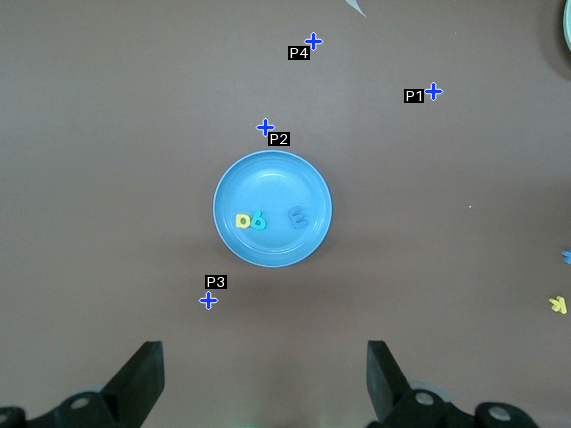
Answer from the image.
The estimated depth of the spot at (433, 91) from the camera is 569 millimetres.
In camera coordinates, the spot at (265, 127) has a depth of 578 millimetres.
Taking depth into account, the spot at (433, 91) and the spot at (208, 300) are 531 millimetres apart.
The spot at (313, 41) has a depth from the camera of 555 millimetres.
